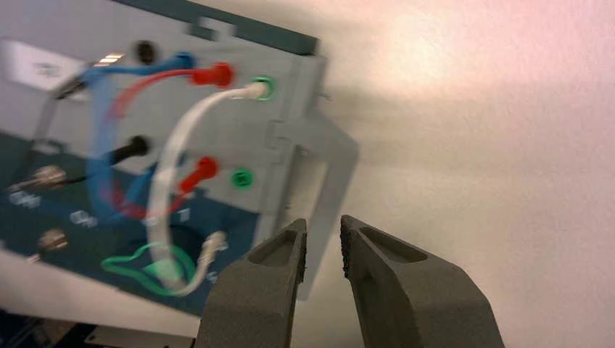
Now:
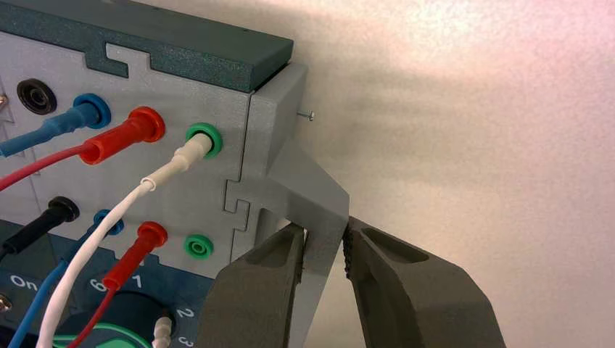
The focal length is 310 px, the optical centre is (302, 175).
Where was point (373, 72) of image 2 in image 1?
[340, 19]
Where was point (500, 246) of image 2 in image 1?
[473, 165]
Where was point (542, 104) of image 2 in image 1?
[476, 28]
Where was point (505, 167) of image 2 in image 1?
[460, 87]
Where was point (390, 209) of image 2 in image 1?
[372, 141]
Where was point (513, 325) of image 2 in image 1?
[504, 251]
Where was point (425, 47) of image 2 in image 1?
out of view
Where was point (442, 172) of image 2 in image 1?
[410, 100]
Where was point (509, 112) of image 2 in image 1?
[452, 37]
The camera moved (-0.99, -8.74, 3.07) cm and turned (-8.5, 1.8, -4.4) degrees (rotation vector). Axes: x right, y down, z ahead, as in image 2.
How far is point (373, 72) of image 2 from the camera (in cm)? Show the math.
In image 1: (340, 19)
Lens distortion: small
Without the rotation = (340, 19) rotated by (8.5, -1.8, 4.4) degrees = (348, -39)
Shift in y = -39 - 72 = -111 px
Pixels from centre = -39 - 175 = -214 px
Depth = (focal length · move down - pixels from centre · move ahead) / shift = (310 · (-8.74) - (-214) · 3.07) / (-111) = (-2709.4 - (-656.98)) / (-111) = -2052.42 / (-111) = 18.5 cm
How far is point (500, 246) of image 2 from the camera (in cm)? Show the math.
In image 1: (473, 165)
Lens distortion: small
Without the rotation = (473, 165) rotated by (8.5, -1.8, 4.4) degrees = (465, 132)
Shift in y = 132 - 246 = -114 px
Pixels from centre = 132 - 175 = -43 px
Depth = (focal length · move down - pixels from centre · move ahead) / shift = (310 · (-8.74) - (-43) · 3.07) / (-114) = (-2709.4 - (-132.01)) / (-114) = -2577.39 / (-114) = 22.6 cm
